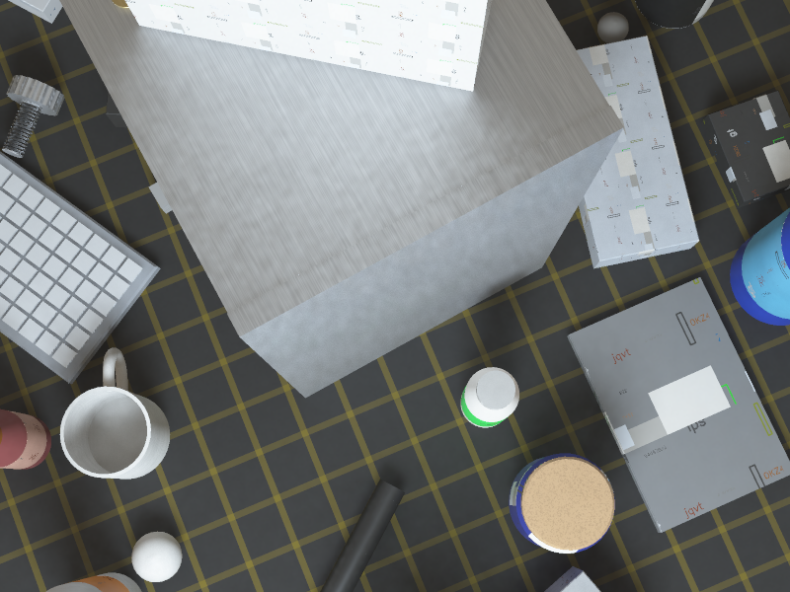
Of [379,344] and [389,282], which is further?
[379,344]

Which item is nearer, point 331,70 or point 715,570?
point 331,70

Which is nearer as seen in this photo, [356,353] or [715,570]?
[356,353]

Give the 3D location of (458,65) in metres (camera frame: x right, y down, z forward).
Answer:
(0.034, -0.123, 0.657)

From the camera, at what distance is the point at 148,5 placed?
66.6cm

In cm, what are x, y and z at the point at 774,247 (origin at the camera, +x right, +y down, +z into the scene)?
(30.2, -3.9, 97.6)

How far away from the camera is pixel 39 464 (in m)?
1.092

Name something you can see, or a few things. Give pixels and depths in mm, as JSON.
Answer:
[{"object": "ball", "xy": [612, 28], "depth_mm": 1122}, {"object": "jar", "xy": [562, 502], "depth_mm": 982}]

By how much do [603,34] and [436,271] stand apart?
415mm

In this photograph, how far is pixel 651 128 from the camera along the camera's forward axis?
109.7 cm

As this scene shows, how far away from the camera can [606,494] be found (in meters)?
0.983

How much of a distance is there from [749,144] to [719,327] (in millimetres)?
167

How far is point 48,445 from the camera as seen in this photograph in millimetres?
1088

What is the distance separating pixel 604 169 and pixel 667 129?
67 millimetres

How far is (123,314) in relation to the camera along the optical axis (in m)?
1.106

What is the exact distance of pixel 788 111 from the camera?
1.136 m

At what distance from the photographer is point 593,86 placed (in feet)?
2.275

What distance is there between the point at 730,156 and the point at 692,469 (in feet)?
0.923
